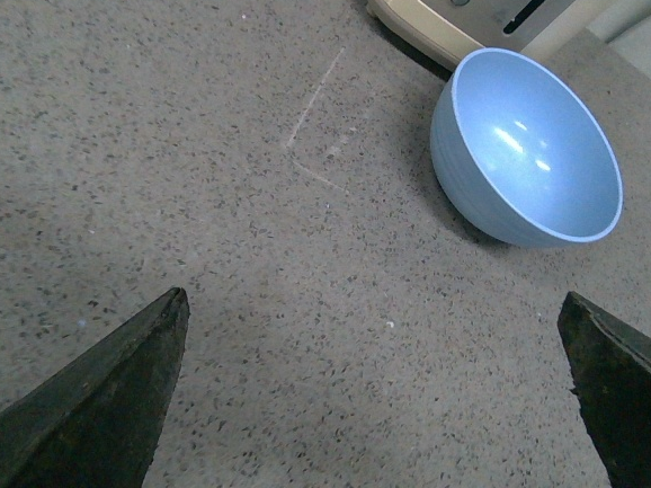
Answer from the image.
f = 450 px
> Estimate depth: the light sky-blue round plastic bowl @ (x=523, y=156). [cm]
32.8 cm
> In this wrist-cam shot, is the light sky-blue round plastic bowl on the left or the right side of the fingers?
right
